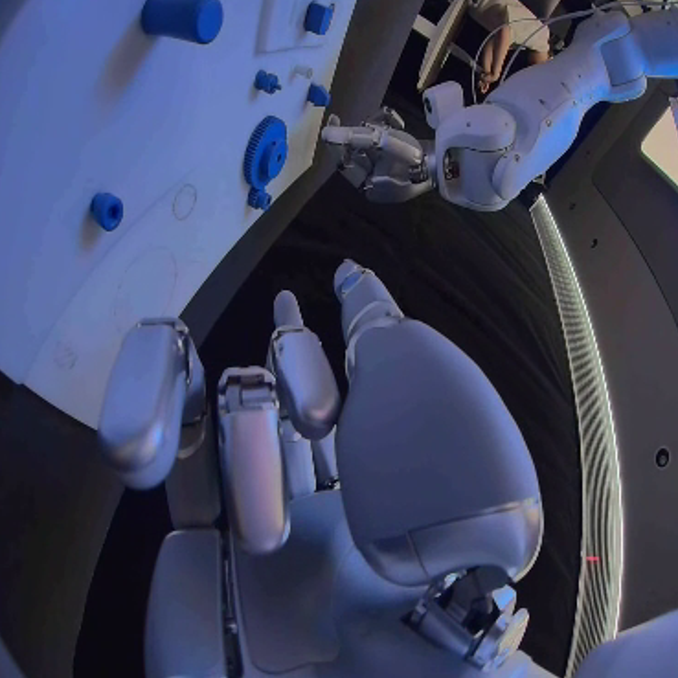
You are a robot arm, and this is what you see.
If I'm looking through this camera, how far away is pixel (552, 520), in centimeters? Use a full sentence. The distance between the lens and pixel (552, 520) is 64.4 centimeters.
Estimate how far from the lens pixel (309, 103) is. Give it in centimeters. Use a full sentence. The distance from the camera to pixel (309, 103) is 24.9 centimeters.
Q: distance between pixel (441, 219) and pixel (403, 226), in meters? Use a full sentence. The real-world distance between pixel (441, 219) and pixel (403, 226) is approximately 0.327 meters.
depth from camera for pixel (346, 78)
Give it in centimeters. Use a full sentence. Relative to the camera, pixel (346, 78) sits at a depth of 29.7 centimeters.
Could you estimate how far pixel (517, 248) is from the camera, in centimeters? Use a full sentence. Looking through the camera, pixel (517, 248) is about 146.3 centimeters away.
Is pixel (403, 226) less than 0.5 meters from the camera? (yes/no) no
